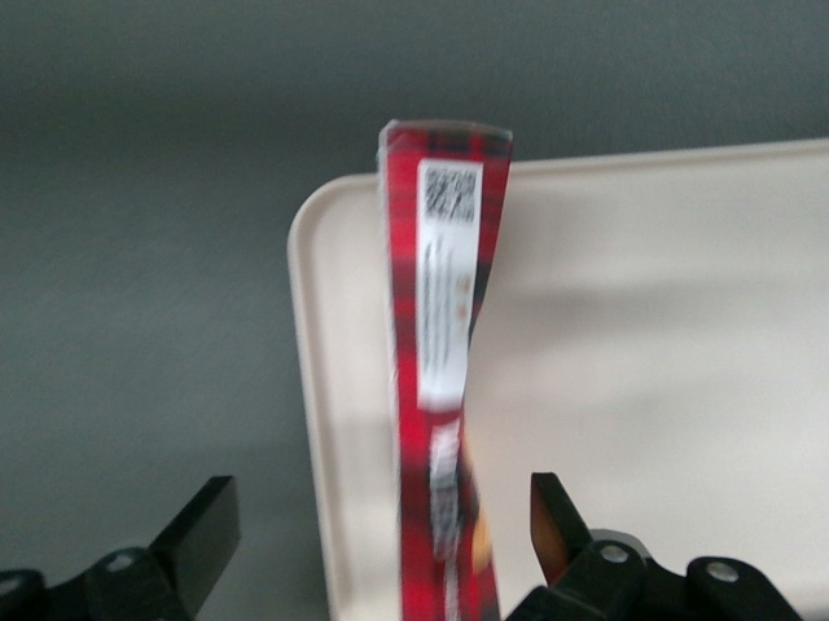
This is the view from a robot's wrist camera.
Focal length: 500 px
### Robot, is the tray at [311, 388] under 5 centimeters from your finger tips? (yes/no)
No

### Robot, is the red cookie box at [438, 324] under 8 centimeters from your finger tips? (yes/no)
Yes

